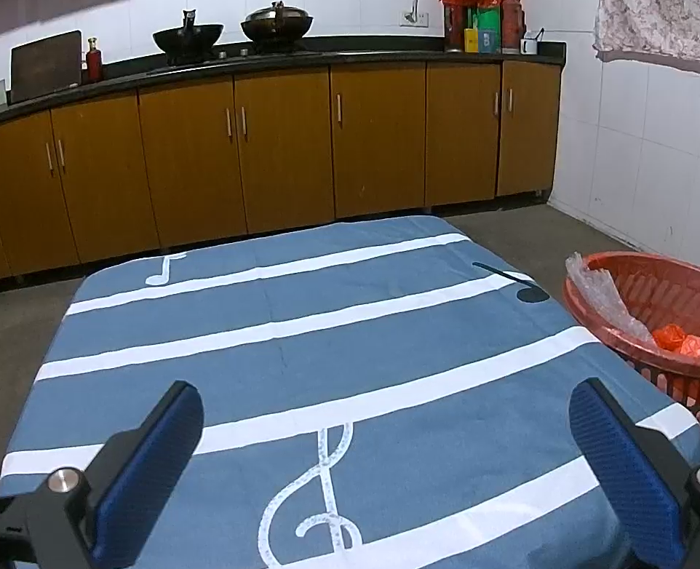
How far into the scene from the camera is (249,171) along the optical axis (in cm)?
169.2

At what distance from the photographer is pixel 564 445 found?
0.920 feet

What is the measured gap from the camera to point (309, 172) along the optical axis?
1767mm

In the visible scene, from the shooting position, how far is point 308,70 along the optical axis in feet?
5.16

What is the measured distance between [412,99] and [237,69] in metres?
0.72

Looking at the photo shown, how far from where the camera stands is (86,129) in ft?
4.64

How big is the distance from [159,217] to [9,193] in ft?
2.28

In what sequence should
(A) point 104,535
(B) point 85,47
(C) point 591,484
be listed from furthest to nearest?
(B) point 85,47 > (C) point 591,484 > (A) point 104,535

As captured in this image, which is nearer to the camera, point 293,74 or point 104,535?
point 104,535

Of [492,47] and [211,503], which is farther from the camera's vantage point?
[492,47]

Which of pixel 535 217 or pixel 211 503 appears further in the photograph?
pixel 535 217

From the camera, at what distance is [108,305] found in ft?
1.62

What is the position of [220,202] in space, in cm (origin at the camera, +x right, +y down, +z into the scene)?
(-52.2, -32.1, 171.6)

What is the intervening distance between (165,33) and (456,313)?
170.4cm

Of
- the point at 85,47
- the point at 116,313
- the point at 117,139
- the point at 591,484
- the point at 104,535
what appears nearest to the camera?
the point at 104,535

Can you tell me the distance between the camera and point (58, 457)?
0.921 ft

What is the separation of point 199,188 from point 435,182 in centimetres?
101.6

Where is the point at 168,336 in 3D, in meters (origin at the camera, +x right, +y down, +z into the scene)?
(-0.189, 0.055, 0.436)

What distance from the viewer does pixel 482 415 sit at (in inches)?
12.63

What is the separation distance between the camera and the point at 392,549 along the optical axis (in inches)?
9.01

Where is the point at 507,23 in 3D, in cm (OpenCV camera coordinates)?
(80.2, -136.6, 194.9)

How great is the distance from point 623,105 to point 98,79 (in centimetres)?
238.2

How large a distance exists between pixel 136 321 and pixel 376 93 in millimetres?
1503
